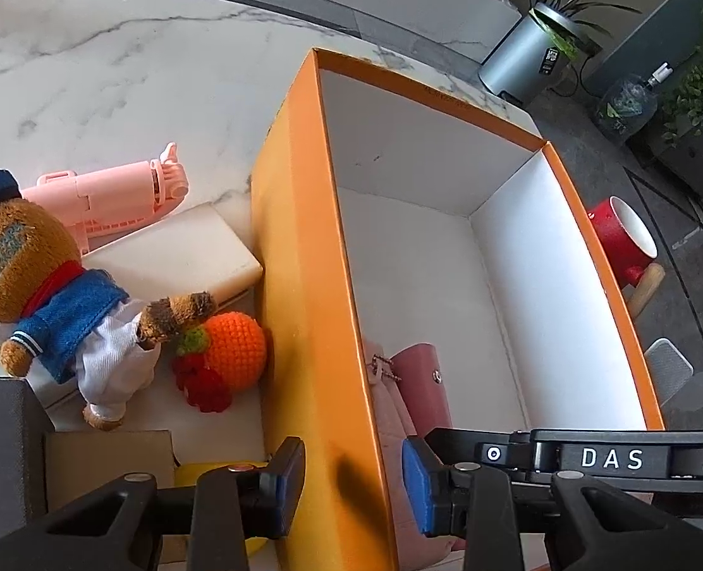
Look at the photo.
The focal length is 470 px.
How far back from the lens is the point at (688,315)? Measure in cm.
It's 177.6 cm away.
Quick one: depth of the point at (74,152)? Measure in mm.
About 290 mm.
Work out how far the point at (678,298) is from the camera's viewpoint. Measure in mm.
Around 1786 mm.
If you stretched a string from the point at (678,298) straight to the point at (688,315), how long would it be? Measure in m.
Close to 0.103 m.
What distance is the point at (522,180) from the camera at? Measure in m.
Close to 0.387 m.
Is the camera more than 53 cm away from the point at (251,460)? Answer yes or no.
no
